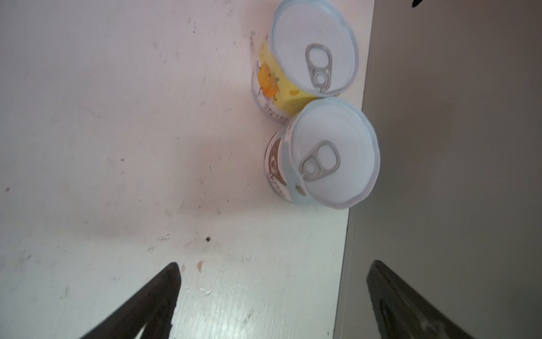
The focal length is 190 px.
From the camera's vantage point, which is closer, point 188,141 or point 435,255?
point 435,255

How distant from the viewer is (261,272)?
16.8 cm

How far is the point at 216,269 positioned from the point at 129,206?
0.082 metres

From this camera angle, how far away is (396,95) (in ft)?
0.602

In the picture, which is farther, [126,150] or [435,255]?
[126,150]

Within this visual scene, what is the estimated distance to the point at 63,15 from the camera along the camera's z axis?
0.476ft

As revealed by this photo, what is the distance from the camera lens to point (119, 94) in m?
0.150

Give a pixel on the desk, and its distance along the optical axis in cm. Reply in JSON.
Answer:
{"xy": [117, 117], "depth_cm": 14.8}

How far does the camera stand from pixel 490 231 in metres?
0.102

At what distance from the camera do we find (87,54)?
0.147 meters

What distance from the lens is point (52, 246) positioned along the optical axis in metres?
0.128

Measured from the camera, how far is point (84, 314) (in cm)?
12.9

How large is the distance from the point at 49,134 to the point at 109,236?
7.9 cm

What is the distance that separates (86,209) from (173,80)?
0.112 meters

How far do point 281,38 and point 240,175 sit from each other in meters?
0.106

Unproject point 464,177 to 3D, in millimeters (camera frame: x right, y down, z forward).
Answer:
(120, 7, 118)

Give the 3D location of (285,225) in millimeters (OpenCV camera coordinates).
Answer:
(12, 53, 180)

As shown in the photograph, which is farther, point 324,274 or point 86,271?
point 324,274
